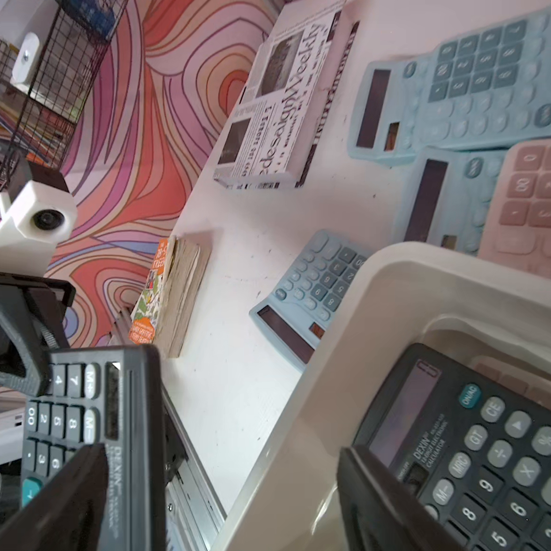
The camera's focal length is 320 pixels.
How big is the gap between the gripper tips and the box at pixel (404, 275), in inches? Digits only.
6.4
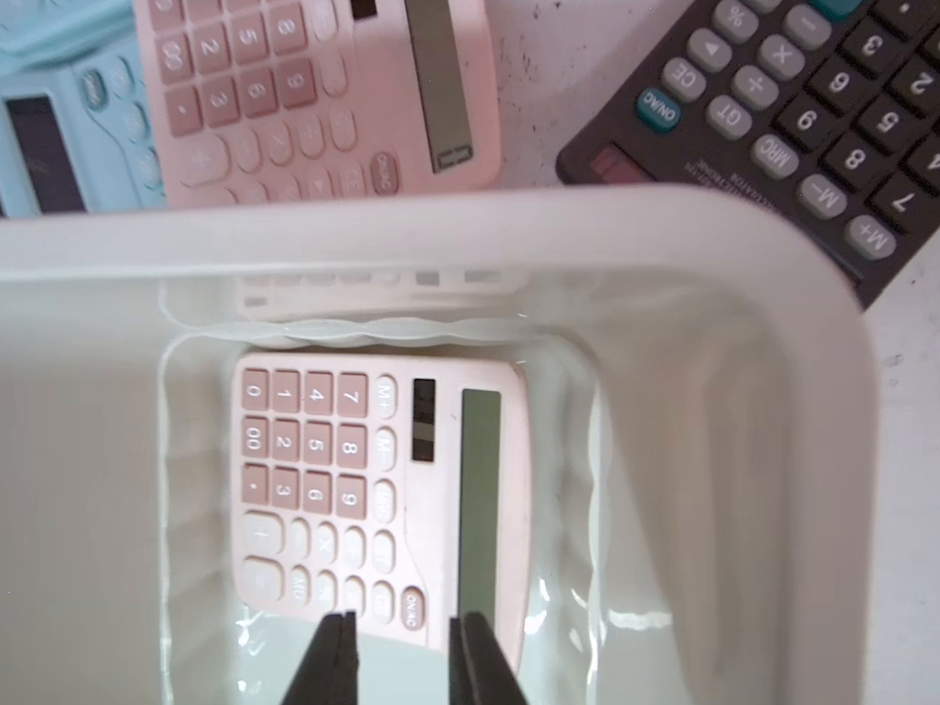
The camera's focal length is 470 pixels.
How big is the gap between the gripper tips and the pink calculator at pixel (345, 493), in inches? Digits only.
4.5
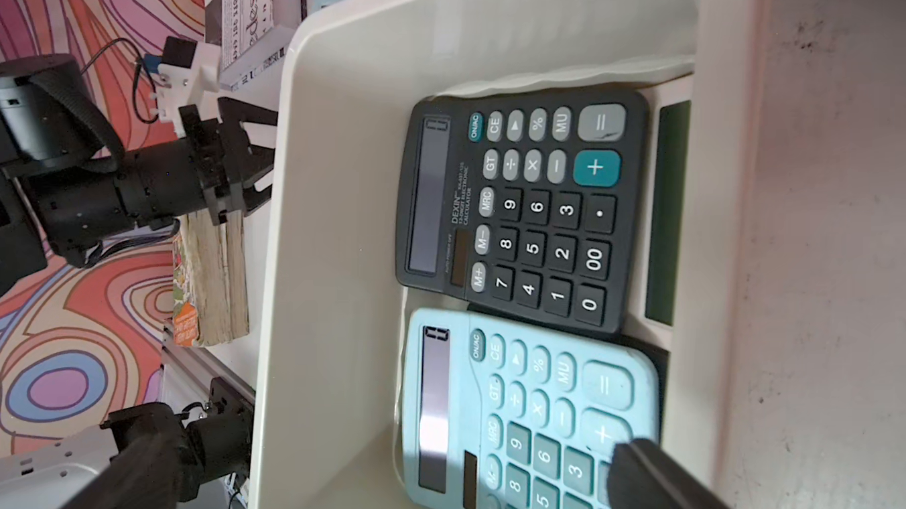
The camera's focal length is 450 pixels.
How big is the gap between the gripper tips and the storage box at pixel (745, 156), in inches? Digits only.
4.1
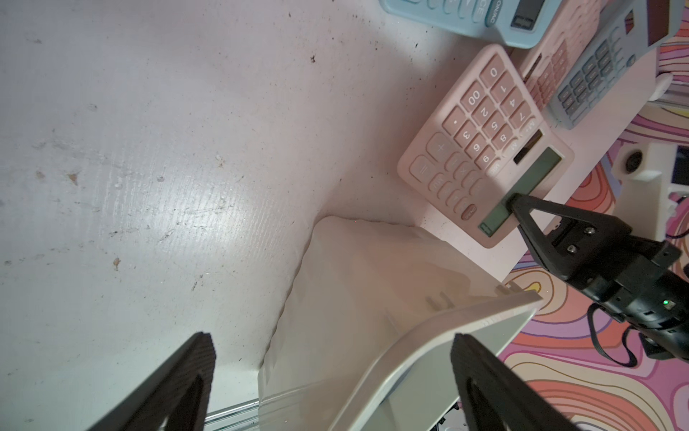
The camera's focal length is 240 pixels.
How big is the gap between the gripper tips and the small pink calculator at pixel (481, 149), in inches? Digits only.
8.1
